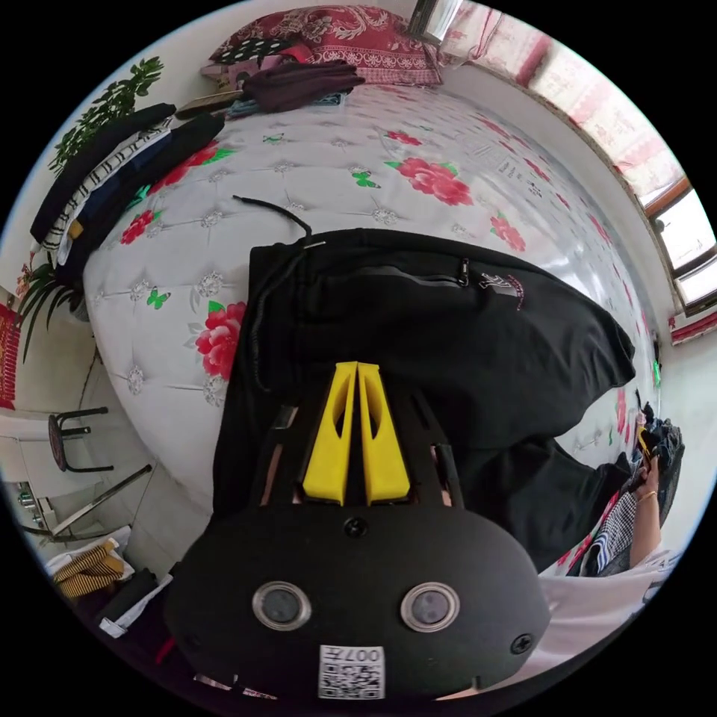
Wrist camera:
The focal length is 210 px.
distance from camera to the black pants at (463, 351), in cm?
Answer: The distance from the camera to the black pants at (463, 351) is 18.7 cm.
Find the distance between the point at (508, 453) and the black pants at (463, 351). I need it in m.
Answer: The distance separating the point at (508, 453) and the black pants at (463, 351) is roughly 0.121 m.
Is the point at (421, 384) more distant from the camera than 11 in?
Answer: No
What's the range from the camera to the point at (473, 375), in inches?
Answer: The distance between the lens and the point at (473, 375) is 7.2 in.
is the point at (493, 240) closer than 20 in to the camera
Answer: Yes
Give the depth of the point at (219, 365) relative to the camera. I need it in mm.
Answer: The point at (219, 365) lies at roughly 172 mm from the camera.
